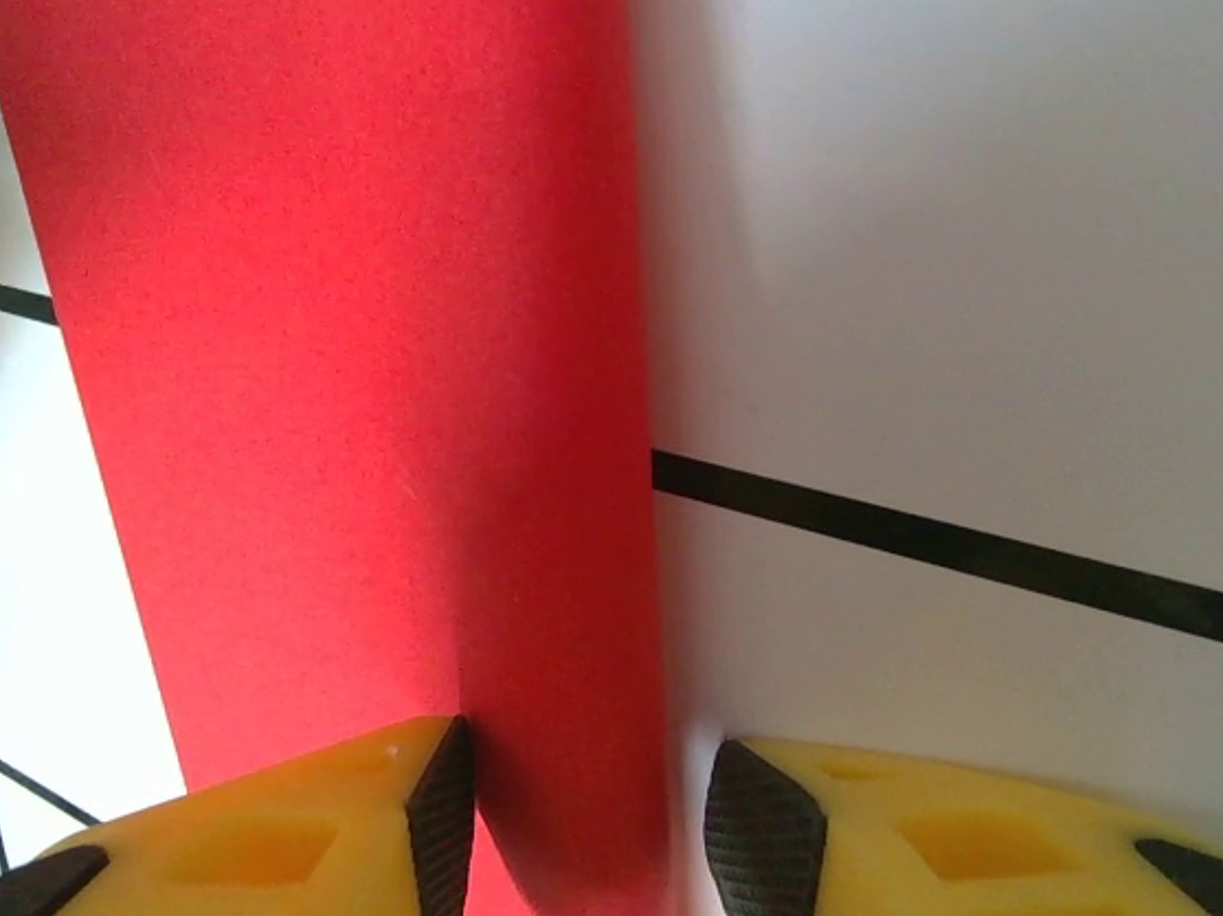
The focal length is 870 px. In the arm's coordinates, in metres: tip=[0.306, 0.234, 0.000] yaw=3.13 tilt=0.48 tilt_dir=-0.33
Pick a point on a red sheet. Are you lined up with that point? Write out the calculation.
Red sheet: pixel (323, 135)
Going straight down, the gripper lands at: (617, 755)
Offset right in the picture ≈ -0.022 m
Offset up in the picture ≈ 0.064 m
Picture right, in the arm's axes = (cos(yaw), sin(yaw)) = (cos(3.13), sin(3.13)) = (-1.000, 0.012)
Picture up, in the arm's axes = (-sin(yaw), cos(yaw)) = (-0.012, -1.000)
Move = offset right * picture right + offset up * picture up = -0.022 * (-1.000, 0.012) + 0.064 * (-0.012, -1.000) = (0.021, -0.064) m
Target = tip + move = (0.306, 0.234) + (0.021, -0.064) = (0.327, 0.170) m
Length of the move = sqrt(0.021^2 + (-0.064)^2) = 0.067 m
Lined up (within 0.02 m)? 0.067 >= 0.02, so no
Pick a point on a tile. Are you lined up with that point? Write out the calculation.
Tile: pixel (20, 537)
Going straight down, the gripper lands at: (617, 755)
Offset right in the picture ≈ -0.098 m
Offset up in the picture ≈ 0.009 m
Picture right, in the arm's axes = (cos(yaw), sin(yaw)) = (cos(3.13), sin(3.13)) = (-1.000, 0.012)
Picture up, in the arm's axes = (-sin(yaw), cos(yaw)) = (-0.012, -1.000)
Move = offset right * picture right + offset up * picture up = -0.098 * (-1.000, 0.012) + 0.009 * (-0.012, -1.000) = (0.098, -0.010) m
Target = tip + move = (0.306, 0.234) + (0.098, -0.010) = (0.404, 0.224) m
Length of the move = sqrt(0.098^2 + (-0.010)^2) = 0.099 m
Lined up (within 0.02 m)? 0.099 >= 0.02, so no
